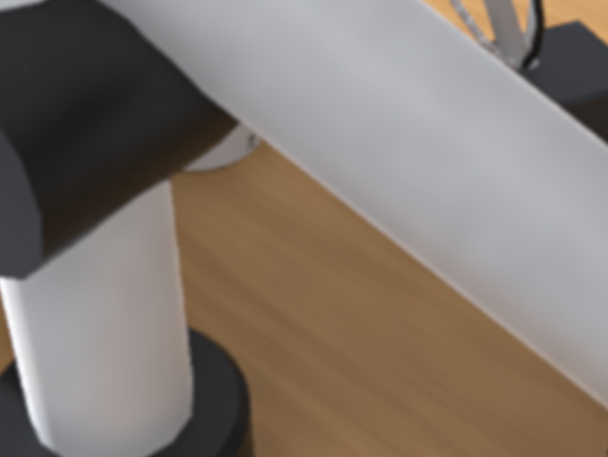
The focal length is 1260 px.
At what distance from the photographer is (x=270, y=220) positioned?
55.0cm

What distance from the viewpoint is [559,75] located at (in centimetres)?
55.5

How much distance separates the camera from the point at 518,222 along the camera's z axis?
0.31 meters

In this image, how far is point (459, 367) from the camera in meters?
0.48

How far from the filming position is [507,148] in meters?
0.31

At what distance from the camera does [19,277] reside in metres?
0.33

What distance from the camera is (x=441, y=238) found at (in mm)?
321

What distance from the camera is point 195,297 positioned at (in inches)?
20.22

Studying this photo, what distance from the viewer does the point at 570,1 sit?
0.69 metres
